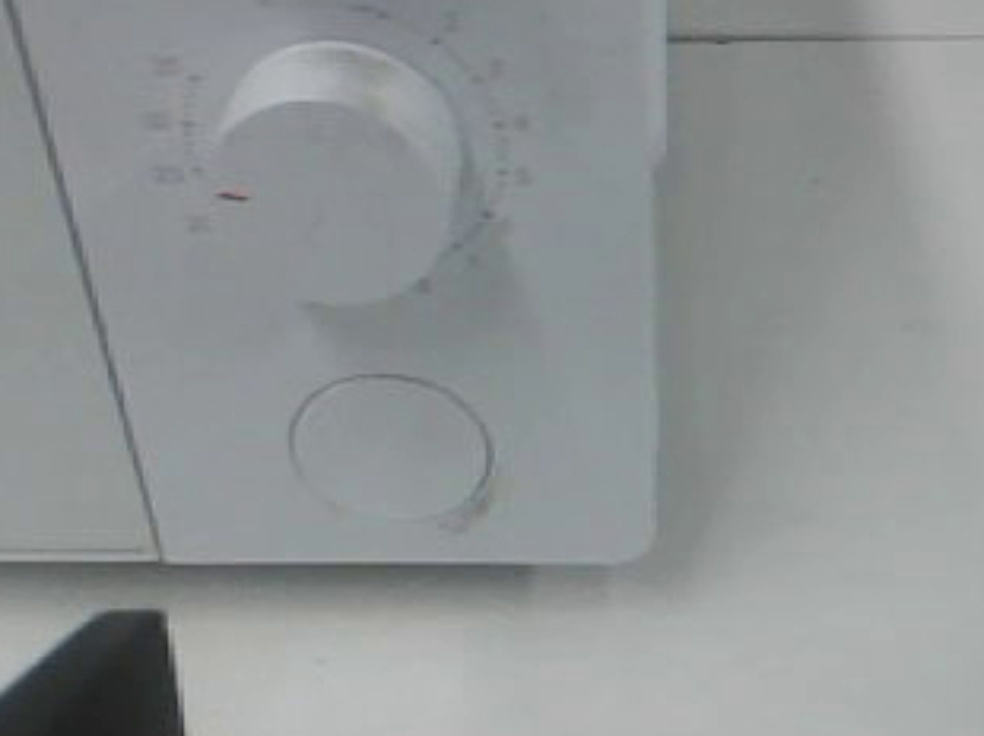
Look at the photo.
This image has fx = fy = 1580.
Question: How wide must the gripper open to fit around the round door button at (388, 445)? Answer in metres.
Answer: 0.035 metres.

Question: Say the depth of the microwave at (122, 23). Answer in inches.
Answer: 9.1 inches.

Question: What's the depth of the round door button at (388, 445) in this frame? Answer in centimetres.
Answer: 27.9 centimetres.

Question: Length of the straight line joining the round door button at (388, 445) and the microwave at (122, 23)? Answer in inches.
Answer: 3.5 inches.

